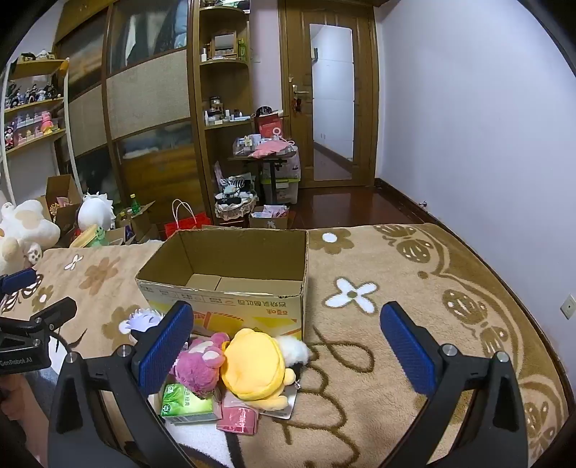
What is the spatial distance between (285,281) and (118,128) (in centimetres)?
154.7

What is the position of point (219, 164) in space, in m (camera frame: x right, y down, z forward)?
(-0.491, -0.540, 1.497)

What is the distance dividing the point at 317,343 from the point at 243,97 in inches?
61.94

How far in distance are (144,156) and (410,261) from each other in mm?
1652

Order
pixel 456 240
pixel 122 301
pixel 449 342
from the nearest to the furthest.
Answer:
pixel 449 342 < pixel 122 301 < pixel 456 240

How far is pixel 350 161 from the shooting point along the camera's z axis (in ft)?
6.734

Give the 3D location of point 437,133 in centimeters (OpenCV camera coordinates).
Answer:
(103.4, -72.4, 114.7)

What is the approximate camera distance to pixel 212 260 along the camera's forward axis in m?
0.404

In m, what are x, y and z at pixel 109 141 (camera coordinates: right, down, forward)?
(-1.235, -0.679, 1.062)

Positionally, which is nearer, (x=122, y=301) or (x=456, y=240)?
(x=122, y=301)

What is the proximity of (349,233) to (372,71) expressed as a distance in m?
1.960

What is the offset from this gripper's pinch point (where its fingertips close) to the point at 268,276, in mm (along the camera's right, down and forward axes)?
(-36, 33, 276)

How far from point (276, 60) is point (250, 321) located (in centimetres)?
198.8

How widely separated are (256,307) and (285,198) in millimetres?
1504

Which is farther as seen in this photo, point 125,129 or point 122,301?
point 125,129

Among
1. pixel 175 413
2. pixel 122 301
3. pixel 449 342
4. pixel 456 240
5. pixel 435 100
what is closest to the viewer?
pixel 175 413

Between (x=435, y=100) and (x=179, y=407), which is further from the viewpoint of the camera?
(x=435, y=100)

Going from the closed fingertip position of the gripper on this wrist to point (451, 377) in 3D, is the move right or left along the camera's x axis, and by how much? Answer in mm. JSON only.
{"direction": "right", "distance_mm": 51}

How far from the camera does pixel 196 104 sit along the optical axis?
1079 millimetres

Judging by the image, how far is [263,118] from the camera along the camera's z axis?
1.559m

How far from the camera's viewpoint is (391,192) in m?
1.913

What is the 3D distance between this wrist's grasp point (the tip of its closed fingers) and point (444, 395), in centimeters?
10.0

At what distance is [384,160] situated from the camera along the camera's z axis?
6.379 feet

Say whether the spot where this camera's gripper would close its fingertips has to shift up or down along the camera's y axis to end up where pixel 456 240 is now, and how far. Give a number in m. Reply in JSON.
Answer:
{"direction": "up", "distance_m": 0.032}

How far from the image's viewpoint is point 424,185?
56.18 inches

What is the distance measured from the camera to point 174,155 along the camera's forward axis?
4.273ft

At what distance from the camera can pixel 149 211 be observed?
1256mm
